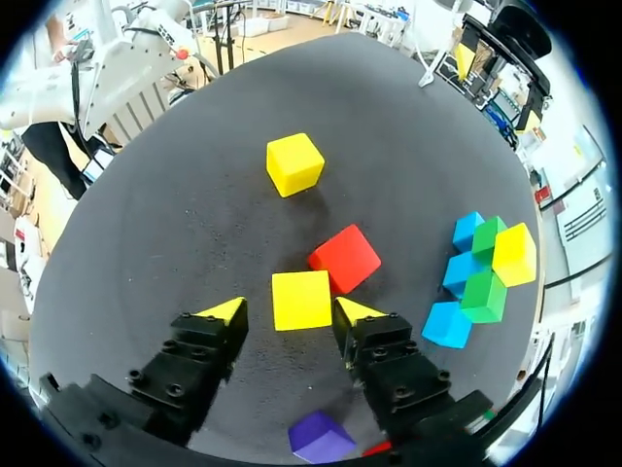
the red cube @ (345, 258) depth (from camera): 108 mm
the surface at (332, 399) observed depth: 102 mm
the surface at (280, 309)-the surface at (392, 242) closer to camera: The surface at (280, 309)
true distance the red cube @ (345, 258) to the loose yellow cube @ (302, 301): 32 mm
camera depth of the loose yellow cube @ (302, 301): 97 mm
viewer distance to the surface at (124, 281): 111 mm
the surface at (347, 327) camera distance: 87 mm
